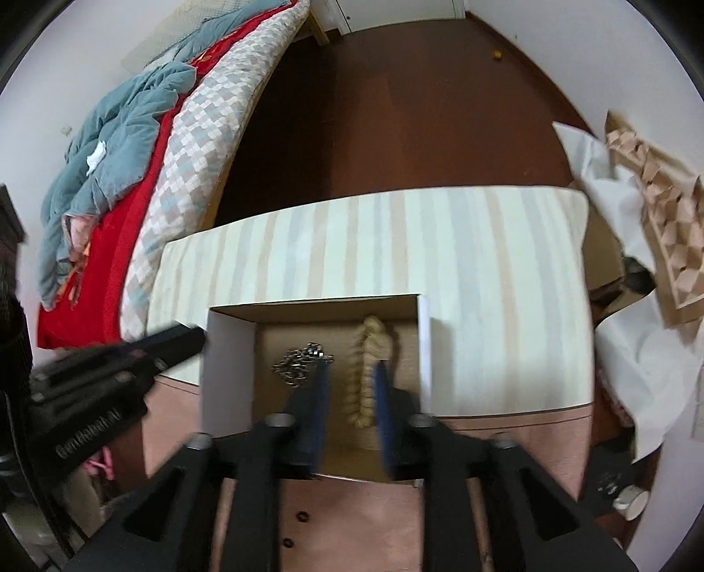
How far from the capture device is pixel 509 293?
8.08 inches

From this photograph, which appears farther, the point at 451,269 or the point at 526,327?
the point at 451,269

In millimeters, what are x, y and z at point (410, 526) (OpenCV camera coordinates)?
(55, 206, 177)

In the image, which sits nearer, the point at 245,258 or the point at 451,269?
the point at 451,269

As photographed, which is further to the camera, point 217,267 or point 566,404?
point 217,267

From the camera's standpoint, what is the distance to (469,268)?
0.729 feet

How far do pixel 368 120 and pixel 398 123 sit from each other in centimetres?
13.0

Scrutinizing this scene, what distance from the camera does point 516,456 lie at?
0.052m

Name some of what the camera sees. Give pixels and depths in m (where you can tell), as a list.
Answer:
- striped cloth (439, 247): 0.235 m
- cream braided strand (362, 396)
- silver chain (302, 363)
- pinkish tabletop (352, 506): 0.198 m
- white-walled box (227, 365): 0.226 m

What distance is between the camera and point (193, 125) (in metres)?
0.446

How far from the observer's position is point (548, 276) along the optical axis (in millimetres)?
196

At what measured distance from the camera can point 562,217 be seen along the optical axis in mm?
201

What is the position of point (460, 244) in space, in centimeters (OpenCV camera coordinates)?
(10.0, -5.0, 23.0)

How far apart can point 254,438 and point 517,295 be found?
0.222 meters

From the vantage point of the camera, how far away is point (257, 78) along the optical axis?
0.550 meters

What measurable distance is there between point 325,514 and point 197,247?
14.62 inches

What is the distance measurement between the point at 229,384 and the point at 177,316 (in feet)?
0.563

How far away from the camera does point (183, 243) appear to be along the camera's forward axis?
0.361 m
